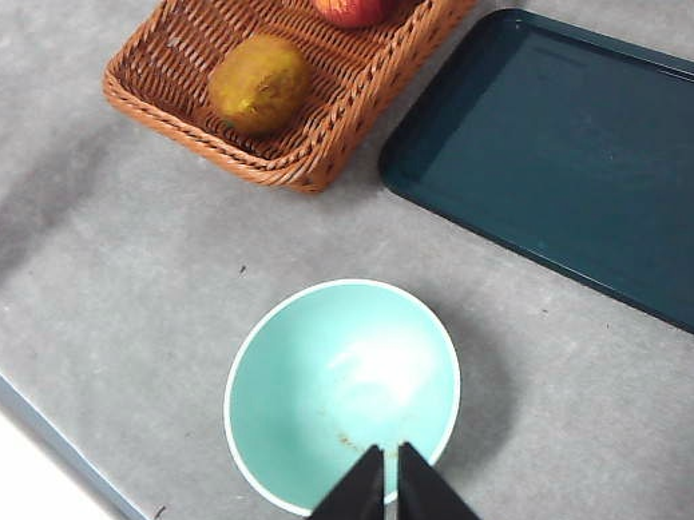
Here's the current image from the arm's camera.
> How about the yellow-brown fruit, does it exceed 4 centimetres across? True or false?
True
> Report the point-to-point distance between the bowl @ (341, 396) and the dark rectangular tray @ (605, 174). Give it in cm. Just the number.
20.6
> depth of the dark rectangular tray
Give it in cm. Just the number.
36.4
